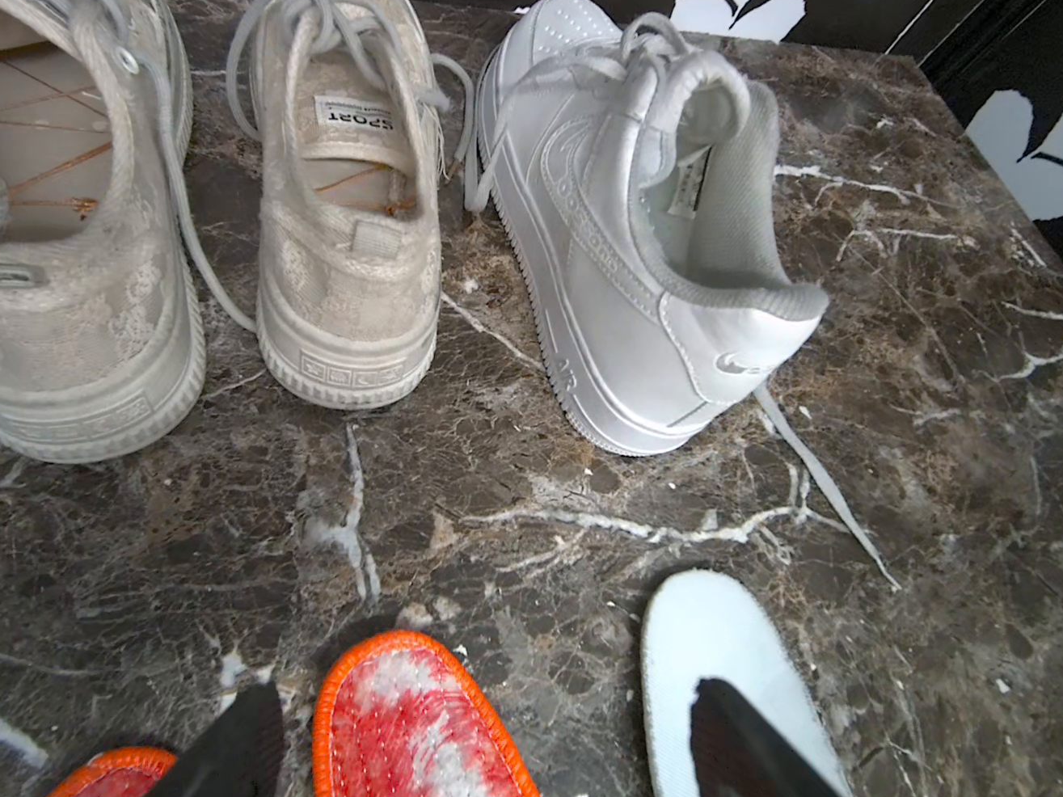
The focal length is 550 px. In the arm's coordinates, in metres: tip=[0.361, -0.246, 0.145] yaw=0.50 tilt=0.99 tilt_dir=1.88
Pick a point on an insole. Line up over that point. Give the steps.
Insole: at (41, 106)
Spot straight below the gripper: (385, 709)
Error right in the picture ≈ -0.175 m
Error up in the picture ≈ 0.227 m
Picture right, in the arm's axes = (cos(yaw), sin(yaw)) = (cos(0.50), sin(0.50)) = (0.878, 0.479)
Picture up, in the arm's axes = (-sin(yaw), cos(yaw)) = (-0.479, 0.878)
Move = error right · picture right + error up · picture up = -0.175 · (0.878, 0.479) + 0.227 · (-0.479, 0.878) = (-0.262, 0.115) m
Target = tip + move = (0.361, -0.246) + (-0.262, 0.115) = (0.099, -0.131) m
Distance to move = √((-0.262)² + 0.115²) = 0.286 m
Lined up to begin with (within 0.02 m)? 0.286 ≥ 0.02, so no
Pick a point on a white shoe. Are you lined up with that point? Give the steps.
White shoe: at (348, 96)
Spot straight below the gripper: (385, 709)
Error right in the picture ≈ -0.041 m
Error up in the picture ≈ 0.232 m
Picture right, in the arm's axes = (cos(yaw), sin(yaw)) = (cos(0.50), sin(0.50)) = (0.878, 0.479)
Picture up, in the arm's axes = (-sin(yaw), cos(yaw)) = (-0.479, 0.878)
Move = error right · picture right + error up · picture up = -0.041 · (0.878, 0.479) + 0.232 · (-0.479, 0.878) = (-0.147, 0.184) m
Target = tip + move = (0.361, -0.246) + (-0.147, 0.184) = (0.214, -0.062) m
Distance to move = √((-0.147)² + 0.184²) = 0.236 m
Lined up (within 0.02 m)? 0.236 ≥ 0.02, so no
